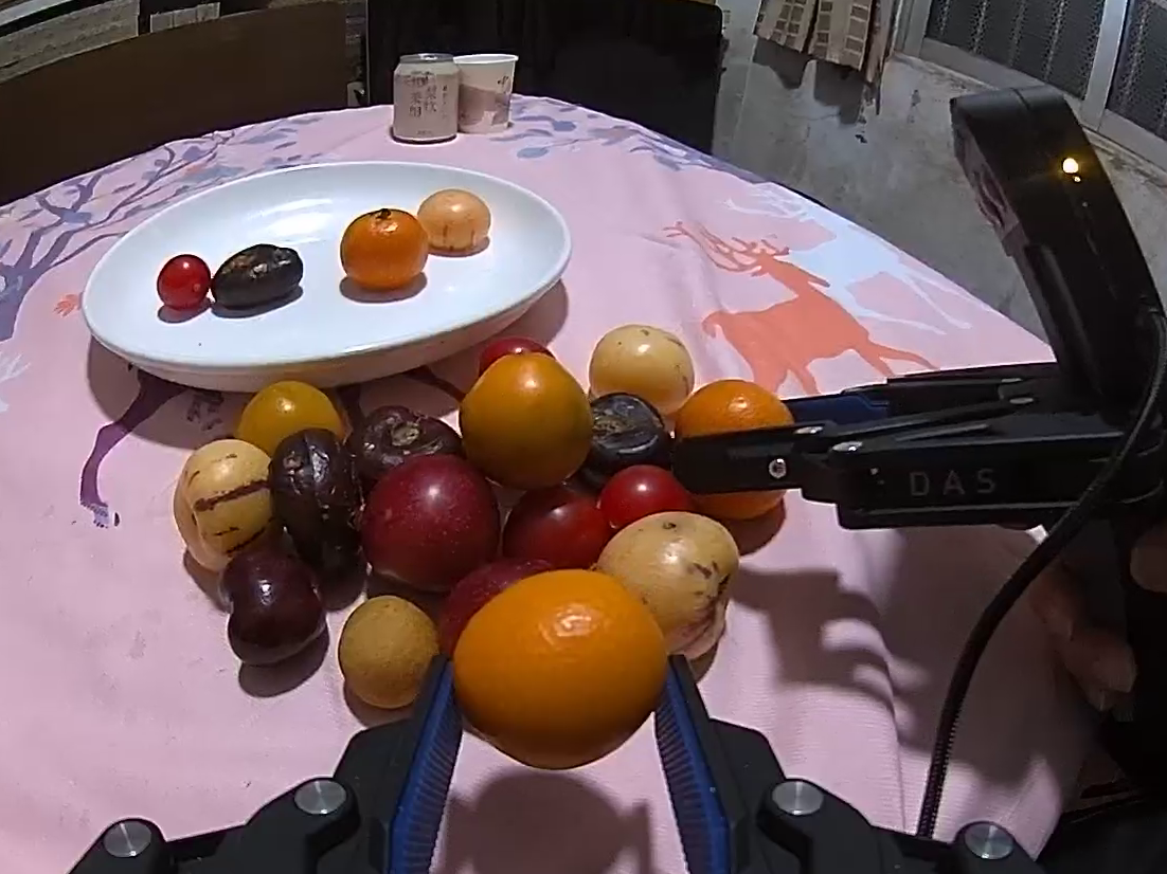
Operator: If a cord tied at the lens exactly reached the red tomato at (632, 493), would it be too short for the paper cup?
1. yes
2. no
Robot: 1
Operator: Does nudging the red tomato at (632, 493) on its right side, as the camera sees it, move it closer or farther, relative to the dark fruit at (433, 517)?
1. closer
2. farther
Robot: 1
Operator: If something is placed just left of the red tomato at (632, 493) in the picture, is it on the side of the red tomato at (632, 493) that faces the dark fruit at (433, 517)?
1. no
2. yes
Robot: 2
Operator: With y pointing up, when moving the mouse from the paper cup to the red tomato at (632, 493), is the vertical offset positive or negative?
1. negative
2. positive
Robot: 1
